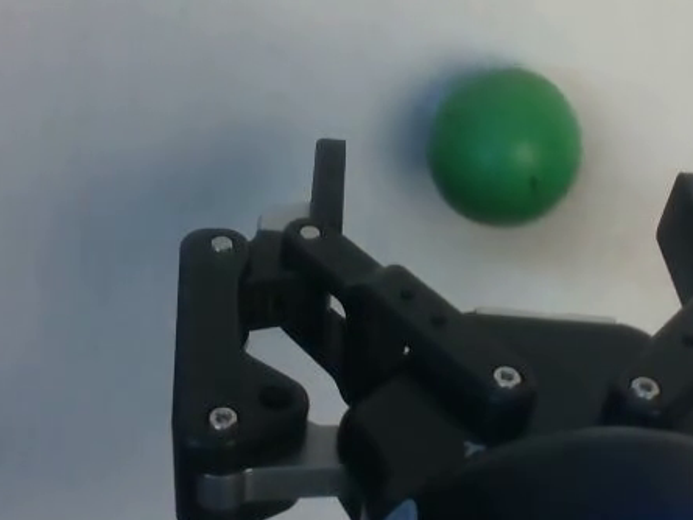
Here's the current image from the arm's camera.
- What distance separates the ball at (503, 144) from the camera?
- ~247 mm
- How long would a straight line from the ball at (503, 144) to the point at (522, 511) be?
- ~153 mm
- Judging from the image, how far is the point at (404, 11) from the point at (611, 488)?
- ~191 mm
